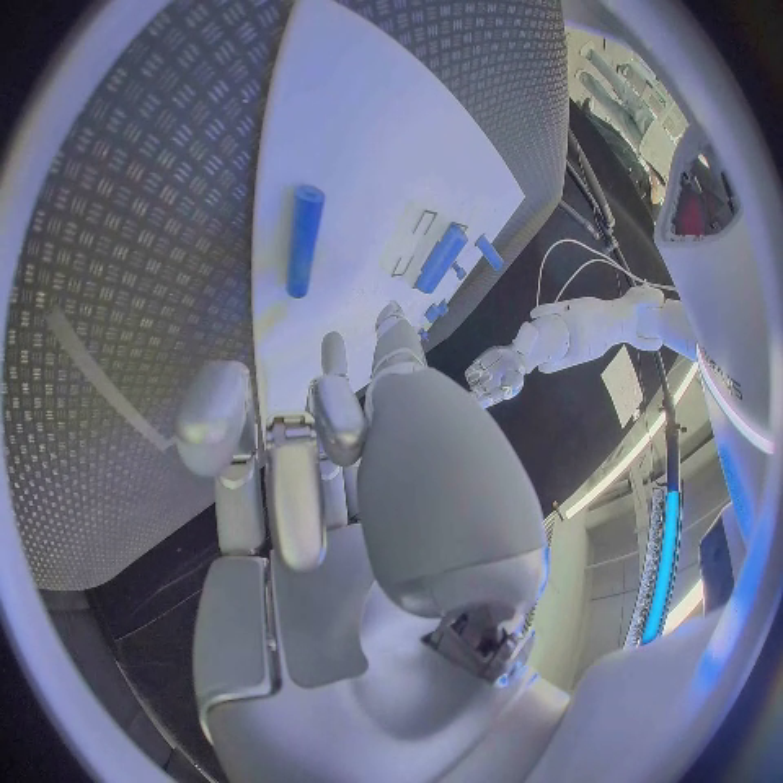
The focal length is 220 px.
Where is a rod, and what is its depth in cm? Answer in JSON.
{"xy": [307, 240], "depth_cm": 9.1}
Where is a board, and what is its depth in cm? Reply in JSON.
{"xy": [366, 147], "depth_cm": 8.7}
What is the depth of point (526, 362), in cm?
37.3
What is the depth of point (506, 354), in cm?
39.2
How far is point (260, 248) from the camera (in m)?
0.094
